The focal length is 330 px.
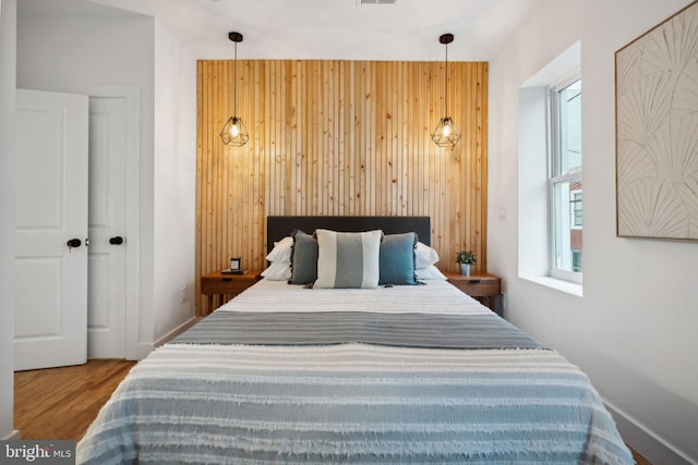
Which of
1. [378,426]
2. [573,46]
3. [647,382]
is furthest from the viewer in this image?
[573,46]

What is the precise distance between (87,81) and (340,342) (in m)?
2.94

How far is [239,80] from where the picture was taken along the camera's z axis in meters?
3.29

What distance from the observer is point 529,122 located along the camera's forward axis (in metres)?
2.76

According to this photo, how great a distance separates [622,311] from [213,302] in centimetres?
316

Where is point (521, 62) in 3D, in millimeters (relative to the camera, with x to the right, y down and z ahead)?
(1416, -1393, 2711)

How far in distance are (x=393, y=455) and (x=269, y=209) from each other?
263cm

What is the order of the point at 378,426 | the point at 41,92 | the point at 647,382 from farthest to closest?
the point at 41,92, the point at 647,382, the point at 378,426

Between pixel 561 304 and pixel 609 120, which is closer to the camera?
pixel 609 120

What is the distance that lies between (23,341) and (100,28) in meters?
2.47

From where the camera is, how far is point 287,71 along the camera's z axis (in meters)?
3.28

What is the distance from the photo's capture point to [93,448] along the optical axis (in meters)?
0.99

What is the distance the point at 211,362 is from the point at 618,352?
2014 millimetres

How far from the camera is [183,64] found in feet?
10.0

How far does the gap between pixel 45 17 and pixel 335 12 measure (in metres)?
2.29

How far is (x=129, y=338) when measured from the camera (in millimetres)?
2650

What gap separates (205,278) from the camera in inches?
115

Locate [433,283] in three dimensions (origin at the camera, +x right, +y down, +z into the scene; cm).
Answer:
(65, 40, 256)

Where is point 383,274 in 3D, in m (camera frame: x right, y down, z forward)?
(0.26, 0.32, 2.50)

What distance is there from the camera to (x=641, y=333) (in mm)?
1618

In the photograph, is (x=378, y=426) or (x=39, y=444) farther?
(x=39, y=444)

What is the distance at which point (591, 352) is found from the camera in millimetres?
1951

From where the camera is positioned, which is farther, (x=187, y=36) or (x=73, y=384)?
(x=187, y=36)
